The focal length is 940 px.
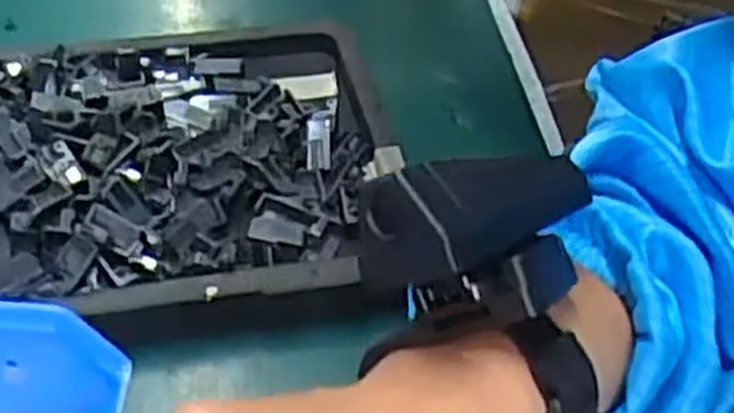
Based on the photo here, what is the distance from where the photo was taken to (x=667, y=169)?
0.291m

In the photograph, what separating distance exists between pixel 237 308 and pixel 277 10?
0.199m

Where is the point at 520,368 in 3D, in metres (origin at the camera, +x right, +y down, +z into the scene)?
(0.039, 0.042, 0.249)

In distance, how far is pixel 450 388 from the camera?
242 mm

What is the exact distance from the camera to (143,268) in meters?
0.344

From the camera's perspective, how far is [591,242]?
0.979ft

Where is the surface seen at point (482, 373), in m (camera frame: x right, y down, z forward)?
(0.030, 0.043, 0.248)

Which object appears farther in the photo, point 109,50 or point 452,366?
point 109,50

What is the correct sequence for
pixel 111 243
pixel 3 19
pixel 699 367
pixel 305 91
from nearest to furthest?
pixel 699 367, pixel 111 243, pixel 305 91, pixel 3 19

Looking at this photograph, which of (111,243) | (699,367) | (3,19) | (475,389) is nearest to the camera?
(475,389)

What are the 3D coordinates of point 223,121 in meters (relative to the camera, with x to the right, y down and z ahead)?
(-0.059, -0.035, 0.386)

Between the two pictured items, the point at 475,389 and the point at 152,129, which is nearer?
the point at 475,389

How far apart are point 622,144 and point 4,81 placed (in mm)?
257

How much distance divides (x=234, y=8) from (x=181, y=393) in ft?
0.737

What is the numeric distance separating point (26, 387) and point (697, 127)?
228 mm

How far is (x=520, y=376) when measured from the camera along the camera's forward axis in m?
0.248

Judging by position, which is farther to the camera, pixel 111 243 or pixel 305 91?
pixel 305 91

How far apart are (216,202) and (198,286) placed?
0.036 metres

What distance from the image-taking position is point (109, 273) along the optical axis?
0.341m

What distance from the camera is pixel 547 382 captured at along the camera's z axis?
249 mm

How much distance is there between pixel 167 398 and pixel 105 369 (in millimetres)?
48

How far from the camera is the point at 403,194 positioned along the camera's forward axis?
237 mm

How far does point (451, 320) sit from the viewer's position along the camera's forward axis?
254 mm
